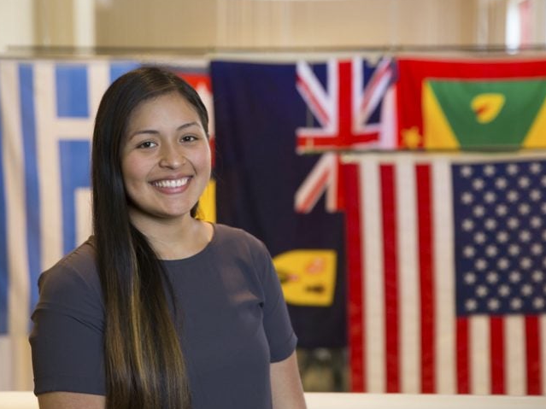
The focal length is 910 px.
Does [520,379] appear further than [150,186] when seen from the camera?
Yes

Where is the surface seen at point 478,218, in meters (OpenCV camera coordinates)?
(0.96, 0.06, 4.21)

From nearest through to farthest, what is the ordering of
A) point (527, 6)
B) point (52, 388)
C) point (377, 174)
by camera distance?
1. point (52, 388)
2. point (377, 174)
3. point (527, 6)

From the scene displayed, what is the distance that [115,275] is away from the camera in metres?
1.34

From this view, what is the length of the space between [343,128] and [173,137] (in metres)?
2.98

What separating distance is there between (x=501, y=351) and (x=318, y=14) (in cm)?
256

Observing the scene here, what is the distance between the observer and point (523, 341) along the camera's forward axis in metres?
4.24

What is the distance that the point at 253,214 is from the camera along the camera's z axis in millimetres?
4306

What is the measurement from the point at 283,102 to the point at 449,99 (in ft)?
2.59

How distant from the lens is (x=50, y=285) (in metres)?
1.30

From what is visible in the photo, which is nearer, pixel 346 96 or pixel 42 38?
pixel 346 96

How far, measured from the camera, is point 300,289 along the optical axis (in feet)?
14.3

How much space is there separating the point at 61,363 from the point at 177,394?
178 mm

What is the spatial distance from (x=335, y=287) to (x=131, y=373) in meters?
3.10

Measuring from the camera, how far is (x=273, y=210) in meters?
4.30

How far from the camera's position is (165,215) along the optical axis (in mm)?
1430

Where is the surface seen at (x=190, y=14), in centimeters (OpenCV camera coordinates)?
(-52, -122, 580)

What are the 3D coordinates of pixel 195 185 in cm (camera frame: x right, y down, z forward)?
(-12, -3, 144)

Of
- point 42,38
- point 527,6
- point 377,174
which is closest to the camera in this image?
point 377,174

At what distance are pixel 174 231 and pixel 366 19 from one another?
4.65m

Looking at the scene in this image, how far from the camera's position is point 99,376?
1302mm

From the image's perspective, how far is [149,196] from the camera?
1398 millimetres

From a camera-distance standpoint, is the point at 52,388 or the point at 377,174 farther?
the point at 377,174
